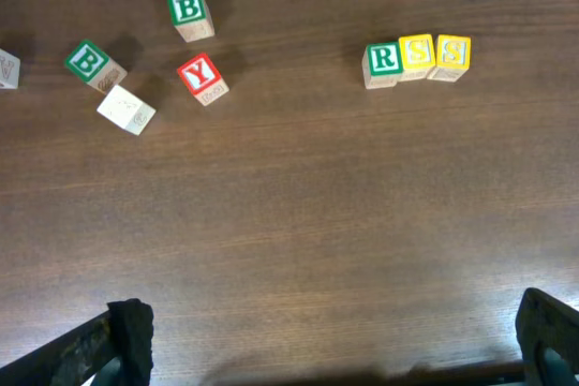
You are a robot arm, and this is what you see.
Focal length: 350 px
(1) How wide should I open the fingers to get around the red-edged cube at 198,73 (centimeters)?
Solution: The red-edged cube at 198,73: about 3.0 cm.
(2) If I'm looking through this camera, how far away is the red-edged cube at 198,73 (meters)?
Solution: 0.308 m, roughly.
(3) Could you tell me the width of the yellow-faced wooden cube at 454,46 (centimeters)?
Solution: That'd be about 3.0 cm.
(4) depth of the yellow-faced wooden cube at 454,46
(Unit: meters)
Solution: 0.316 m from the camera.
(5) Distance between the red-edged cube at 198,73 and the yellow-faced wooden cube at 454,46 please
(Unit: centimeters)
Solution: About 23.1 cm, straight-line.
